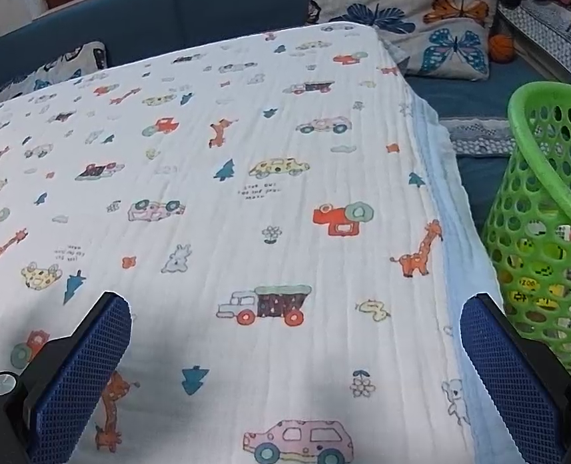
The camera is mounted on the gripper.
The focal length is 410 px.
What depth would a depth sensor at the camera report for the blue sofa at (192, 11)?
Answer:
As far as I can tell, the blue sofa at (192, 11) is 1213 mm from the camera.
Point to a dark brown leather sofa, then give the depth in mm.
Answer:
The camera can't see the dark brown leather sofa from here.
